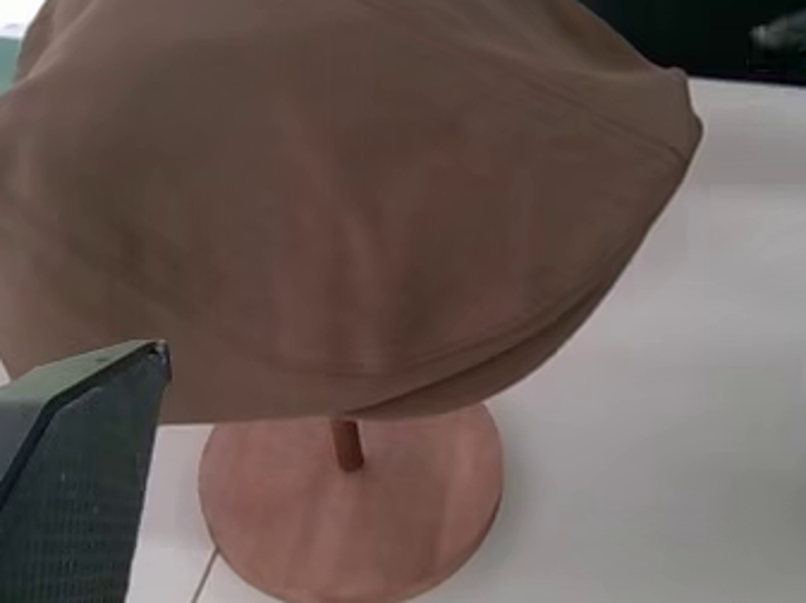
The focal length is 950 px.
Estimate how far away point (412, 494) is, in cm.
41.4
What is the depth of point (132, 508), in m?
0.094
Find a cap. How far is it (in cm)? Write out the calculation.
Pixel: (321, 154)
Endpoints: (7, 90), (619, 272)
Span in pixels = sqrt((619 - 7)^2 + (272 - 90)^2) = 638 px
Real span ≈ 17.2 cm
Depth = focal length * real span / span in pixels = 950 * 17.2 / 638 = 25.6 cm
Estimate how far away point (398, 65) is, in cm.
25.1
